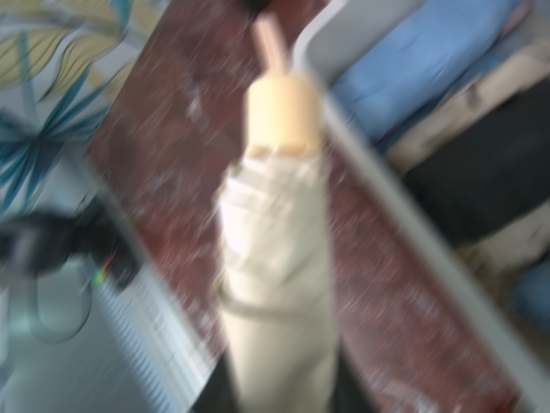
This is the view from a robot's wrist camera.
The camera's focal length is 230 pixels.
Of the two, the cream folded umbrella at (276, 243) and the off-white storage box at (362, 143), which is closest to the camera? cream folded umbrella
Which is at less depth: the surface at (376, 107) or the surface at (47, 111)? surface at (376, 107)
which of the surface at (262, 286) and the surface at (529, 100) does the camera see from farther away surface at (529, 100)
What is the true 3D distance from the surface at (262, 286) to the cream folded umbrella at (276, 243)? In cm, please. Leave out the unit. 1.1
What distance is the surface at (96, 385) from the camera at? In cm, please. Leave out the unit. 43.9
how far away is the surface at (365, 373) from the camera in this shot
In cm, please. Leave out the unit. 26.6
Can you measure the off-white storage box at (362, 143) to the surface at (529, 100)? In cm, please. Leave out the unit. 11.1
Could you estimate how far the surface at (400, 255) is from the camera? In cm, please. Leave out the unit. 26.5
